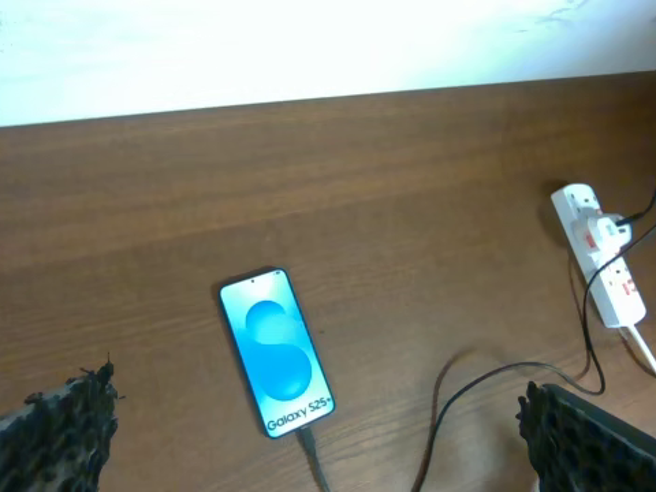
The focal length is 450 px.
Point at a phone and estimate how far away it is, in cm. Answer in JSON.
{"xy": [289, 384], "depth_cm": 44.4}
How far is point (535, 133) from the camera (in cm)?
68.7
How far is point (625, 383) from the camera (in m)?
0.592
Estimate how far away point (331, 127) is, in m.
0.567
